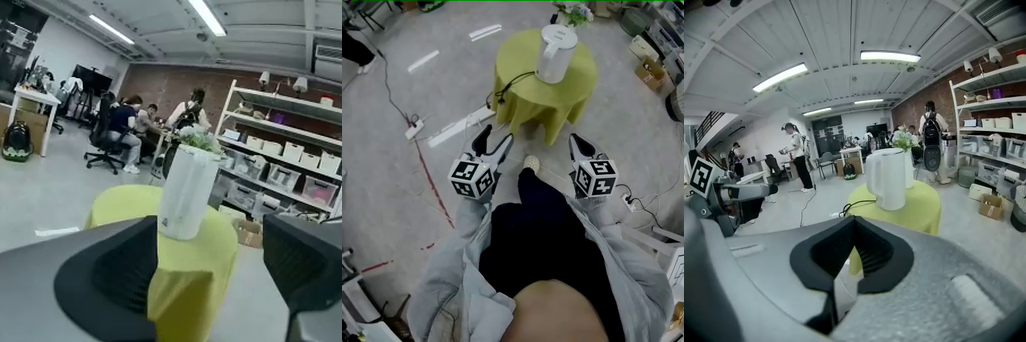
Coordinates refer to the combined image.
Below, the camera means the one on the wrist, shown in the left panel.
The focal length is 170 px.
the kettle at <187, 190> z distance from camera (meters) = 0.4
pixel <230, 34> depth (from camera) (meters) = 2.2
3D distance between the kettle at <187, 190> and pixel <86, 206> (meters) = 1.4
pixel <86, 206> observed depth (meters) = 1.6
